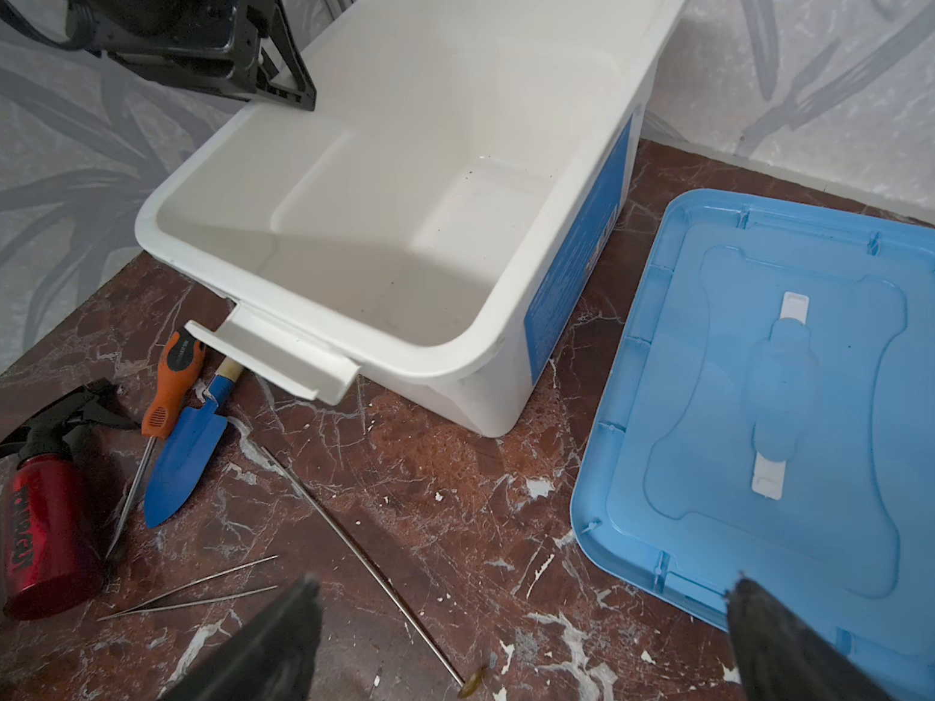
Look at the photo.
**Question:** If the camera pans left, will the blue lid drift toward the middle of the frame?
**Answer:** No.

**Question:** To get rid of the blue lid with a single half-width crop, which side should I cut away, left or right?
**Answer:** Right.

